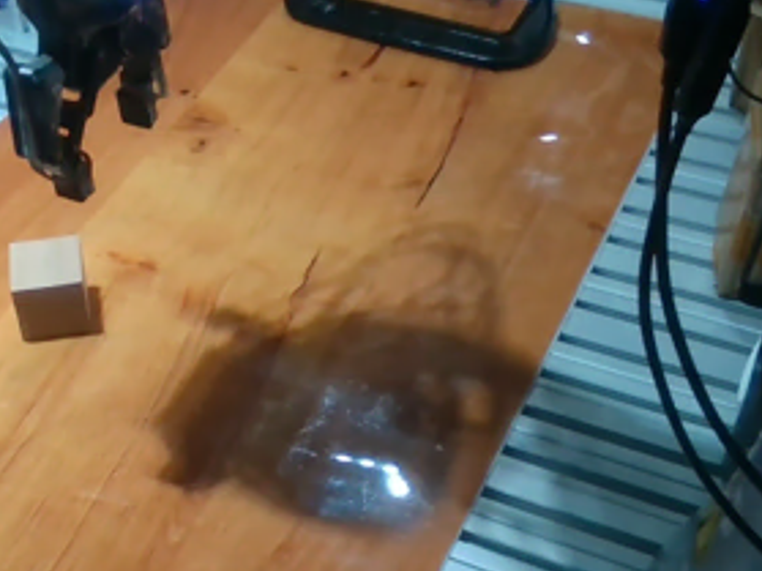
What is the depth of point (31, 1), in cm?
72.8
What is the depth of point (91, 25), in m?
0.732
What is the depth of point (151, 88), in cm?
84.6
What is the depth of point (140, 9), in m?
0.820
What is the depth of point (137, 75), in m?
0.841
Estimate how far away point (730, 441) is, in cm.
73.0
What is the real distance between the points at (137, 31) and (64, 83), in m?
0.096
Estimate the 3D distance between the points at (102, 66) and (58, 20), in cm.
4.7
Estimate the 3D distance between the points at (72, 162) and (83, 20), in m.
0.095
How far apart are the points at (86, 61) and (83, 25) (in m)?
0.034
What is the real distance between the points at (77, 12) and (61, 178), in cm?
11.1
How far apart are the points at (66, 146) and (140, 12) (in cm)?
11.6
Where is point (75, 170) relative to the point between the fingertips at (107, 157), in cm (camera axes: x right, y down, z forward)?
-1.4, 1.9, -5.0
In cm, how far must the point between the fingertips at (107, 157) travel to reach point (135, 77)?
5.6
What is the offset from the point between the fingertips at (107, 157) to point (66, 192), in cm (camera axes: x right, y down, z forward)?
-2.1, 3.1, -4.2
